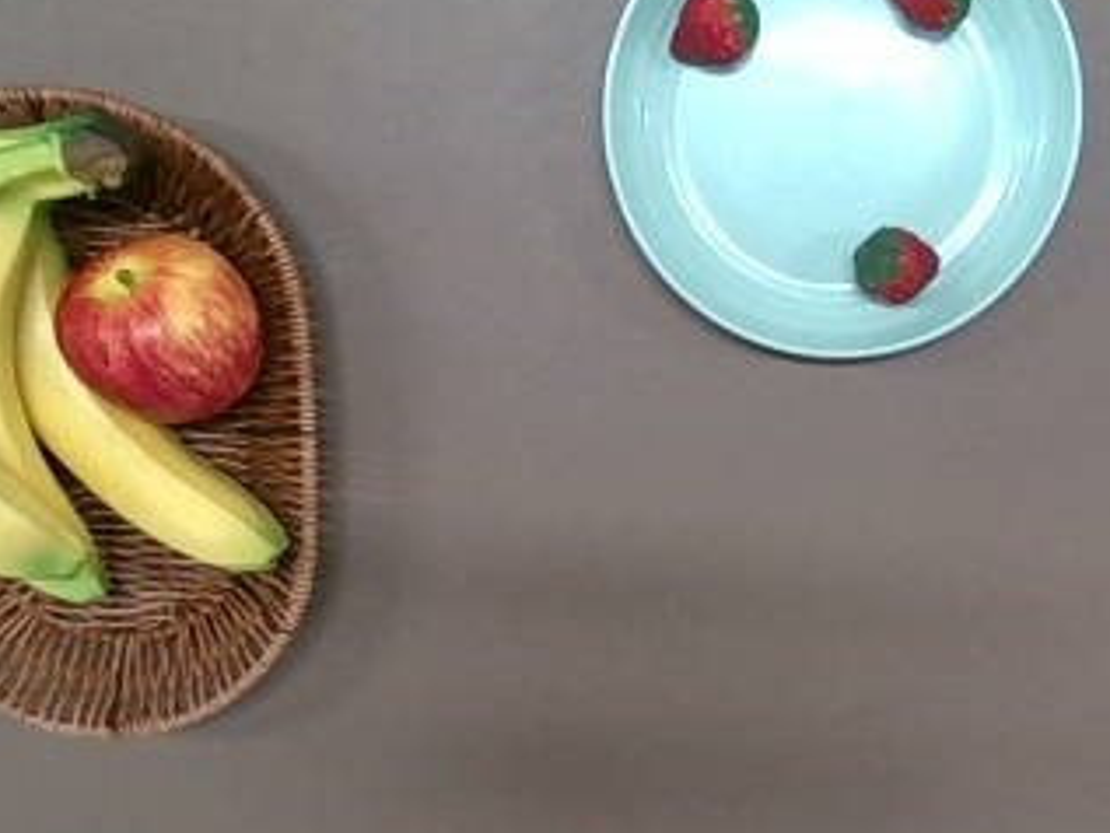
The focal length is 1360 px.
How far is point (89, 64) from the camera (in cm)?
57.5
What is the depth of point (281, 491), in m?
0.596
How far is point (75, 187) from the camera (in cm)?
51.8
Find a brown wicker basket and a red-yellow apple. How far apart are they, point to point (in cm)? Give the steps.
Brown wicker basket: pixel (124, 659), depth ≈ 62.1 cm
Red-yellow apple: pixel (155, 330), depth ≈ 53.0 cm
Difference across the image ≈ 14.6 cm
Depth difference = 62.1 − 53.0 = 9.1 cm
Straight-line distance = √(difference across the image² + depth difference²) = √(14.6² + 9.1²) = 17.2 cm
